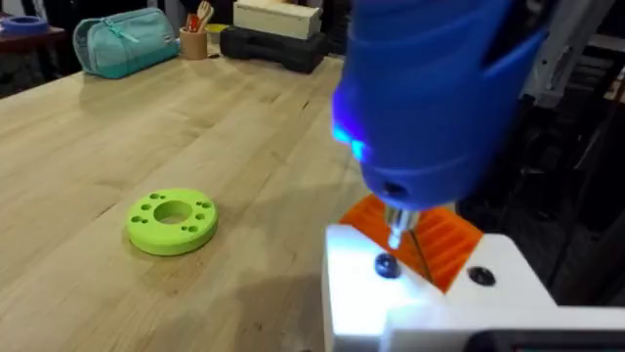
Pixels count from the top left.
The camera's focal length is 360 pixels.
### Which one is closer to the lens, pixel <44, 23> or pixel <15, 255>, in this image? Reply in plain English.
Closer: pixel <15, 255>

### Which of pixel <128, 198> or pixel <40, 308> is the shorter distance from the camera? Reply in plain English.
Pixel <40, 308> is closest.

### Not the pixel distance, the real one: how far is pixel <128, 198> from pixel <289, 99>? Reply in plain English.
About 38.7 centimetres apart.

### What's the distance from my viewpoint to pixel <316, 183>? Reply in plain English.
The camera is 48.5 centimetres from pixel <316, 183>.

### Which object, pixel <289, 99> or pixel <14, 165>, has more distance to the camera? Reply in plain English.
I'd go with pixel <289, 99>.

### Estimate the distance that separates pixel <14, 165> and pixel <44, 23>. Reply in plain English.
Around 102.3 centimetres, point to point.

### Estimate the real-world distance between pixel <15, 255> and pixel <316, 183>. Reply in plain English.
I get 33.0 centimetres.

